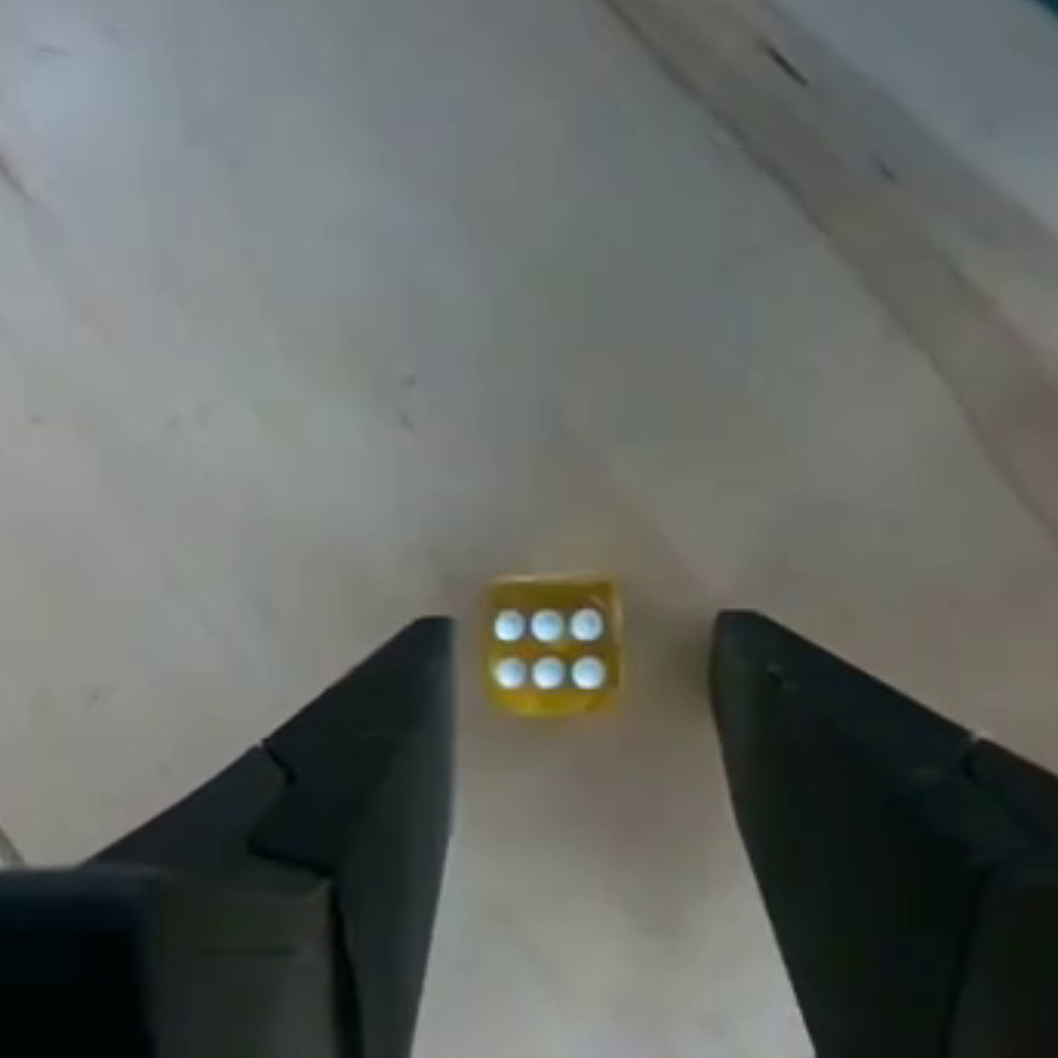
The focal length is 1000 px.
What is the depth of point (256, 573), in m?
0.12
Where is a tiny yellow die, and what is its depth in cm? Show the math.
Position in the image: (555, 647)
Opposite edges: (553, 576), (553, 715)
Size in pixels = 715 - 576 = 139 px
Physical size ~ 1.5 cm
Distance from the camera = focal length * physical size / size in pixels = 1000 * 1.5 / 139 = 10.8 cm
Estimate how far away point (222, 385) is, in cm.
11.8
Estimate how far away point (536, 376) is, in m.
0.11
